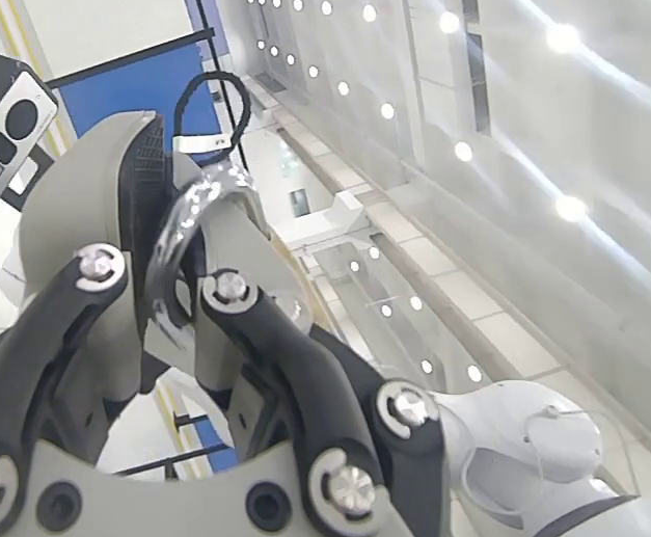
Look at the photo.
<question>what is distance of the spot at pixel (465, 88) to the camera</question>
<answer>194.4 in.</answer>
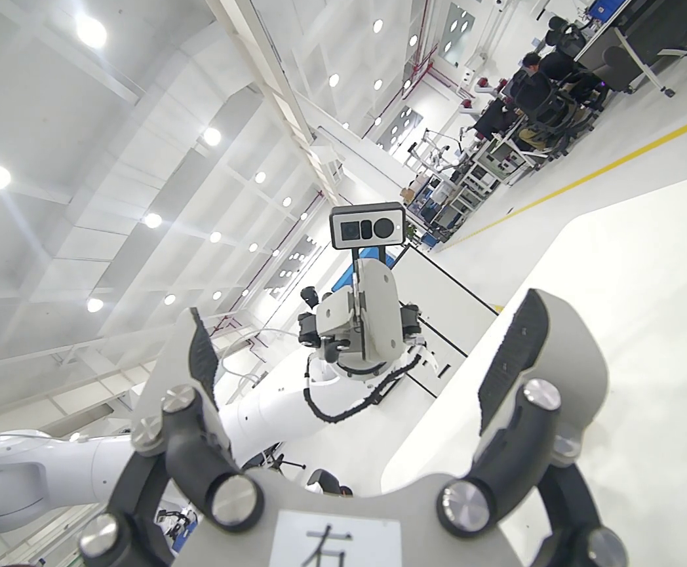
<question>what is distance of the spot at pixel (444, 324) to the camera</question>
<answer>85.5 in.</answer>
